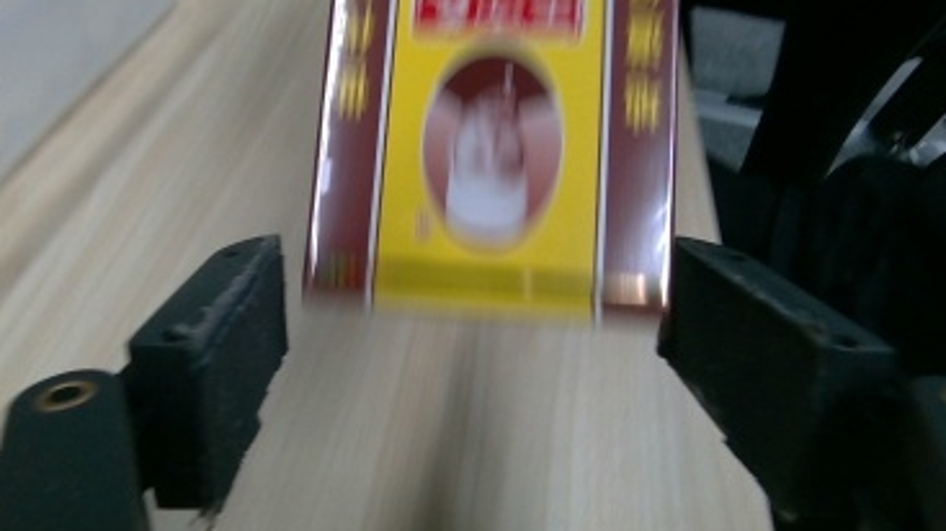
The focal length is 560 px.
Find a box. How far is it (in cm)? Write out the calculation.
Position in the image: (491, 197)
Edge pixels: (323, 112), (673, 124)
Size in pixels = sqrt((673 - 323)^2 + (124 - 112)^2) = 350 px
Physical size: about 7.0 cm
Depth = focal length * physical size / size in pixels = 560 * 7.0 / 350 = 11.2 cm
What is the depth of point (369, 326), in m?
0.180
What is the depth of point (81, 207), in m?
0.199
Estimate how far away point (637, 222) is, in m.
0.104
